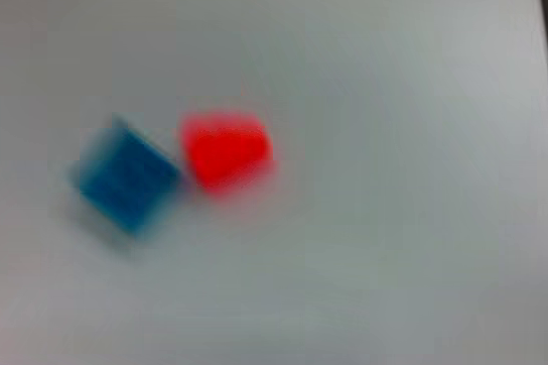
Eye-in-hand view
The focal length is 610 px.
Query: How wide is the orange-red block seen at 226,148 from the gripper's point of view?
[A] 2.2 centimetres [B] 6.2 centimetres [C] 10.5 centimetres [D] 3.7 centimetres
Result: D
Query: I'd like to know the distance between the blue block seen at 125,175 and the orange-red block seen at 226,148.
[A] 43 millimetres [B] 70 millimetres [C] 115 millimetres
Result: A
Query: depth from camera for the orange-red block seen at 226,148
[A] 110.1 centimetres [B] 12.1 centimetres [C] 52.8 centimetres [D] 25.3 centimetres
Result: D
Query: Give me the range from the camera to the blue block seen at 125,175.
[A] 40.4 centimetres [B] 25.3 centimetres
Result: B
